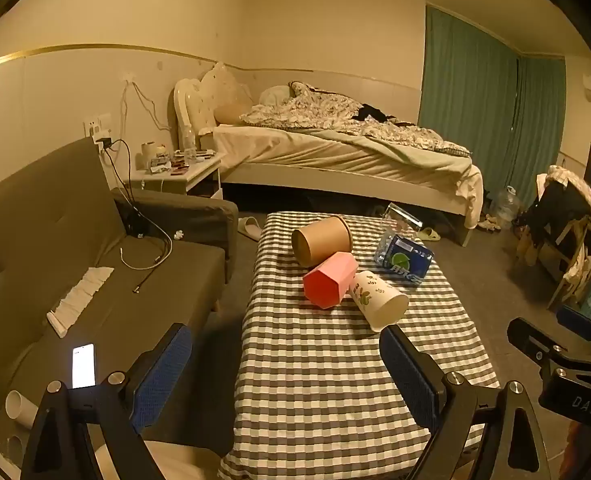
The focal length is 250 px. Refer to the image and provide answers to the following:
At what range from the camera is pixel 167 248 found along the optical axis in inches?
32.16

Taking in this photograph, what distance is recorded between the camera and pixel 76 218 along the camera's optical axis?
24.19 inches

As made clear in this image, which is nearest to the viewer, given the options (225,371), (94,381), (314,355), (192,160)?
(314,355)

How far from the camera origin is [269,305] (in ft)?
1.24

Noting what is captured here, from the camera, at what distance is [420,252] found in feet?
1.41

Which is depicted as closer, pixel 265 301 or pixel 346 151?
pixel 265 301

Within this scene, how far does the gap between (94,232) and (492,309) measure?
197.2 centimetres

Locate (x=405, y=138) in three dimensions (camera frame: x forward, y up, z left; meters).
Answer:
(1.407, 0.662, -0.715)

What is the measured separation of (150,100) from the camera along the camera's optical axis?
105.8cm

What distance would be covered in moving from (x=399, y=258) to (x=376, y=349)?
0.615 ft

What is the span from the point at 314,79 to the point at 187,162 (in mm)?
2070

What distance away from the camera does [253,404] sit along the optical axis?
0.24 metres

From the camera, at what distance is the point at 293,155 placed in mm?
1460

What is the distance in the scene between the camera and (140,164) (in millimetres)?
1118

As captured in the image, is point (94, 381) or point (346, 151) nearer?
point (94, 381)

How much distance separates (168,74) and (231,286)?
1342 millimetres

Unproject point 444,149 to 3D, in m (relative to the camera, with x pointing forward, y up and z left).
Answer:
(1.343, 0.605, -0.976)

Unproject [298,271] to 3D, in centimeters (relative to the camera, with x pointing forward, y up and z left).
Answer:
(45.5, -5.8, -0.5)

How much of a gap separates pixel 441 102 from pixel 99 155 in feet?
11.02

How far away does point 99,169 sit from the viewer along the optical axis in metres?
0.72

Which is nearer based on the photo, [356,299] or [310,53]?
[356,299]

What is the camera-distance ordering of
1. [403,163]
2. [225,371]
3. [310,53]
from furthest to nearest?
[310,53] → [403,163] → [225,371]

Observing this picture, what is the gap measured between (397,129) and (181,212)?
1.62 metres
